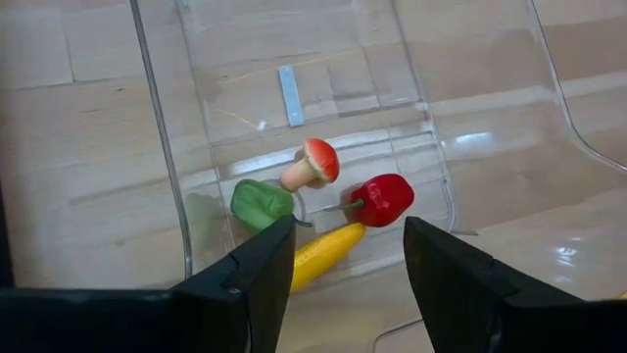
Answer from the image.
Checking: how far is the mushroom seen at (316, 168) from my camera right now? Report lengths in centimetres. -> 18.3
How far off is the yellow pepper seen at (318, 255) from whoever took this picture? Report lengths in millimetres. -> 181
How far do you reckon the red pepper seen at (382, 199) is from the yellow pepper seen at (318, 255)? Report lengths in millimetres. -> 49
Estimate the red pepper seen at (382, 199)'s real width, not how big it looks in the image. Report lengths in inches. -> 1.5
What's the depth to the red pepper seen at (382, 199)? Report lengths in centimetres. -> 18.5
